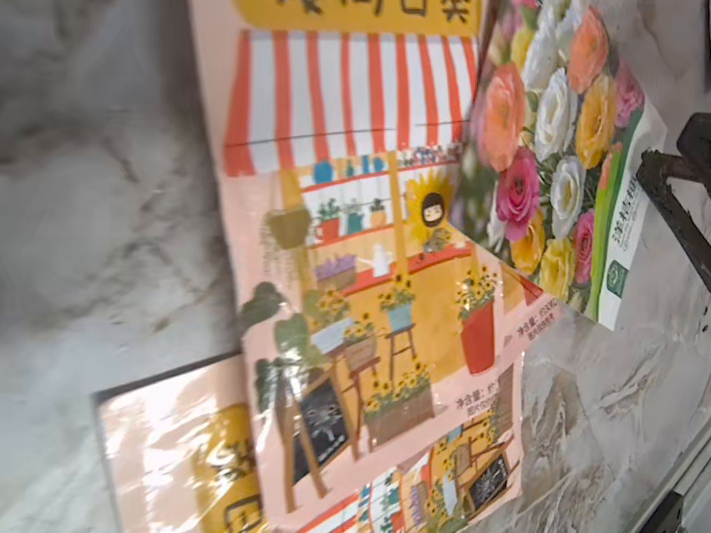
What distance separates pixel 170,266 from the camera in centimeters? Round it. 15 cm
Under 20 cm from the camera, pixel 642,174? No
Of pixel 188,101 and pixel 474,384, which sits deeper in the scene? Pixel 474,384
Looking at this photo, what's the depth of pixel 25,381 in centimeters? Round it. 13 cm
